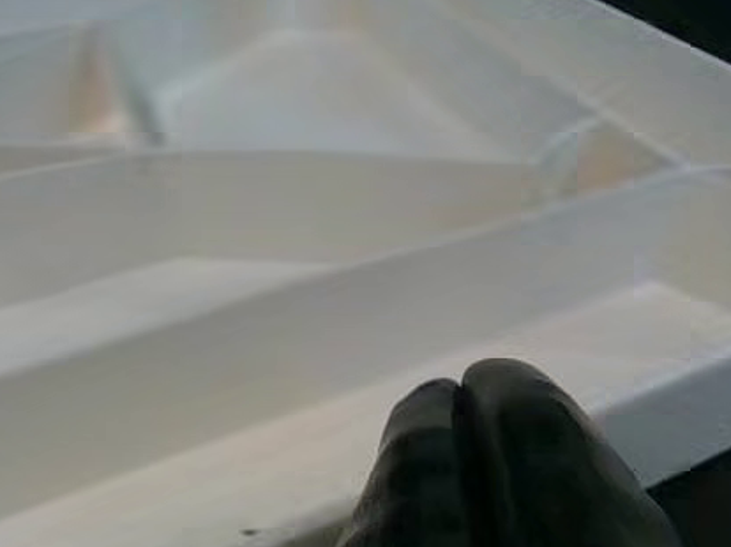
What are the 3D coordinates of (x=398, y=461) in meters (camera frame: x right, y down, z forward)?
(0.003, 0.019, 0.071)

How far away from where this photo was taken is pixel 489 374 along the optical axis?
85 millimetres

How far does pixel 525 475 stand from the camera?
65mm

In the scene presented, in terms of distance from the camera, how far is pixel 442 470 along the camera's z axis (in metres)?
0.069

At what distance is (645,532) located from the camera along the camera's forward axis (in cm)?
5.8

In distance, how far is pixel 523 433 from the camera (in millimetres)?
70

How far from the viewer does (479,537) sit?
63mm

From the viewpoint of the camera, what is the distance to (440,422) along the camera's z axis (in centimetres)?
7.7

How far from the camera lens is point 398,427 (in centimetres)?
7.9

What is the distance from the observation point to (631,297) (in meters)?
0.161

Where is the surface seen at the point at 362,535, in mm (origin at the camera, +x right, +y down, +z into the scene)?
(0, 24, 65)
